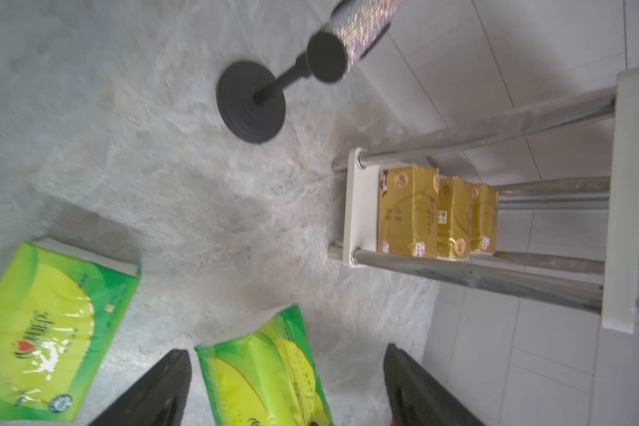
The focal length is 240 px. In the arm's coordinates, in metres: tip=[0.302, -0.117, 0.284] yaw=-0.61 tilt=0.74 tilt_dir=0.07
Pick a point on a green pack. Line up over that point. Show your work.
Green pack: at (258, 375)
Going straight down, the gripper lands at: (169, 257)
Gap right in the picture: about 0.026 m
Gap up in the picture: about -0.054 m
Picture right, in the arm's axes = (cos(yaw), sin(yaw)) = (cos(-0.61), sin(-0.61)) = (0.820, -0.573)
Picture up, in the arm's axes = (-sin(yaw), cos(yaw)) = (0.573, 0.820)
Move = gap right * picture right + gap up * picture up = 0.026 * (0.820, -0.573) + (-0.054) * (0.573, 0.820) = (-0.010, -0.059) m
Goal = tip + move = (0.302, -0.117) + (-0.010, -0.059) = (0.292, -0.176) m
Distance to move = sqrt((-0.010)^2 + (-0.059)^2) = 0.060 m
Lined up already (within 0.02 m)? 0.060 >= 0.02, so no
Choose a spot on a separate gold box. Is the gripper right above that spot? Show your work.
Separate gold box: at (410, 186)
Going straight down, the gripper lands at: (169, 257)
Gap right in the picture: about 0.347 m
Gap up in the picture: about 0.094 m
Picture right, in the arm's axes = (cos(yaw), sin(yaw)) = (cos(-0.61), sin(-0.61)) = (0.820, -0.573)
Picture up, in the arm's axes = (-sin(yaw), cos(yaw)) = (0.573, 0.820)
Move = gap right * picture right + gap up * picture up = 0.347 * (0.820, -0.573) + 0.094 * (0.573, 0.820) = (0.338, -0.122) m
Goal = tip + move = (0.302, -0.117) + (0.338, -0.122) = (0.640, -0.239) m
Distance to move = sqrt(0.338^2 + (-0.122)^2) = 0.359 m
Lined up (within 0.02 m)? 0.359 >= 0.02, so no
